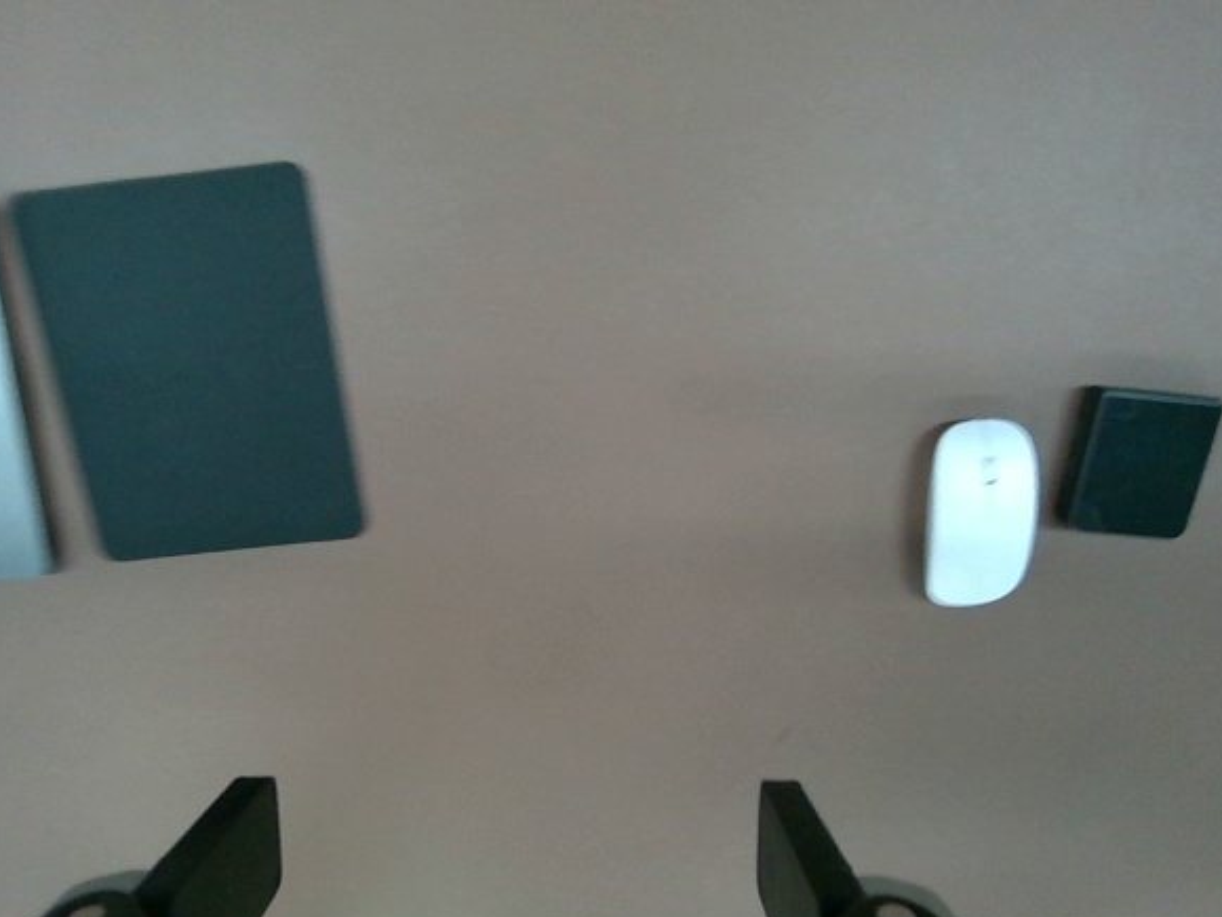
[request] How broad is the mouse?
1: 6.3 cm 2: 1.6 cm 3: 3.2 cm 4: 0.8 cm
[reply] 1
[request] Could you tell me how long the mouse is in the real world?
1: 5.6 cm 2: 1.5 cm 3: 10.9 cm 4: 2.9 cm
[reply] 3
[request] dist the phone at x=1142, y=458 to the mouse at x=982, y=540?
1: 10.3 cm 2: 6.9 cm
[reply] 1
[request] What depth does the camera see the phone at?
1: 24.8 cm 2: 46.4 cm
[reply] 2
